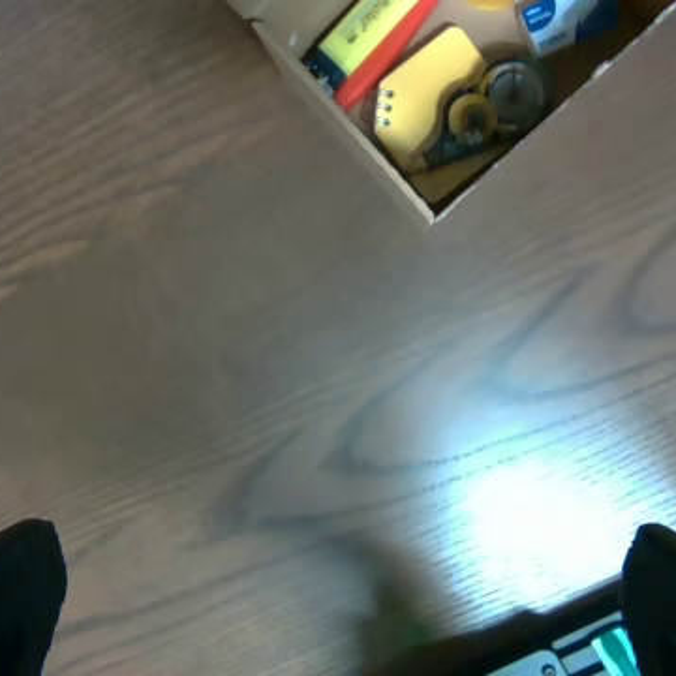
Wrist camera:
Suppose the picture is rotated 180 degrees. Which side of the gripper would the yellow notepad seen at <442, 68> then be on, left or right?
left
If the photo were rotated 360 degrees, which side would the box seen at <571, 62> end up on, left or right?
right
